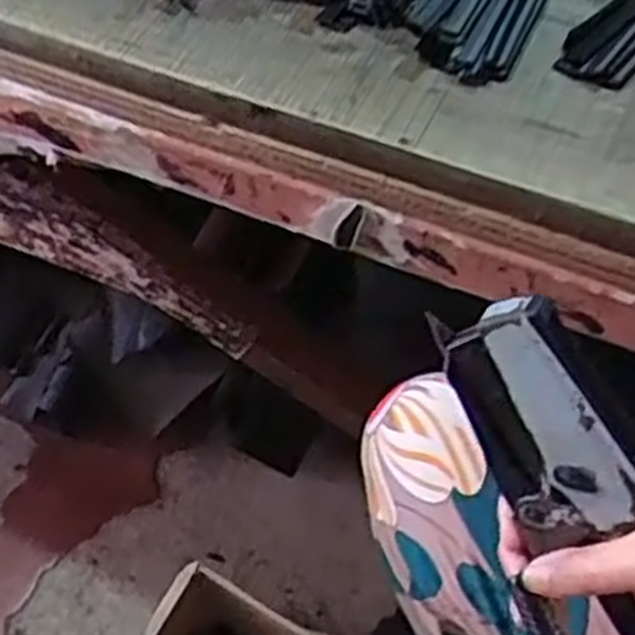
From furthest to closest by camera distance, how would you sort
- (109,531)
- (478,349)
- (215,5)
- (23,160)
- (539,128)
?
1. (109,531)
2. (23,160)
3. (215,5)
4. (539,128)
5. (478,349)

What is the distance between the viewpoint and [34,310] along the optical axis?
132.3 centimetres

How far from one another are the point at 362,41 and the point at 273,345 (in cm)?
23.0

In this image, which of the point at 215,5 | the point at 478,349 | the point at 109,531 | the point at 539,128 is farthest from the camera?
the point at 109,531

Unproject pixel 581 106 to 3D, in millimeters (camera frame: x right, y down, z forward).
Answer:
(137, -109, 500)

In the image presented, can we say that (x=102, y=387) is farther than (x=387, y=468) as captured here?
Yes

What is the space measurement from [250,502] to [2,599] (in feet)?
1.079

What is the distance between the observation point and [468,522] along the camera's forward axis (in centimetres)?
54.5

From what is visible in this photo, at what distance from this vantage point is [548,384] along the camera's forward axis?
0.374 meters

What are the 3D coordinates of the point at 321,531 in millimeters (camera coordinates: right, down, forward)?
(5, 273, 1240)

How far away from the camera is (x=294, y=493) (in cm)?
126.4

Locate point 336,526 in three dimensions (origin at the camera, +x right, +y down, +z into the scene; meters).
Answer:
(0.024, 0.268, 1.242)

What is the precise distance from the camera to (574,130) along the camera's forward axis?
490mm

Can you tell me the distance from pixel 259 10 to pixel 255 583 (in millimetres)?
838

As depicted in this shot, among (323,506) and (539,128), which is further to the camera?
(323,506)

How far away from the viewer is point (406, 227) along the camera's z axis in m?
0.505

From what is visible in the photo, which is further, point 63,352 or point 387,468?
point 63,352

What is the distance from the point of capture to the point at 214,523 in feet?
4.076

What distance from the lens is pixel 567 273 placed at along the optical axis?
1.580 feet

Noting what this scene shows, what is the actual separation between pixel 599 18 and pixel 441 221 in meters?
0.153

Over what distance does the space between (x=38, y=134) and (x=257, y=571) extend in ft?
2.509

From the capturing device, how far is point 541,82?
0.513 metres

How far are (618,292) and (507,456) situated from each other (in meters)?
0.126
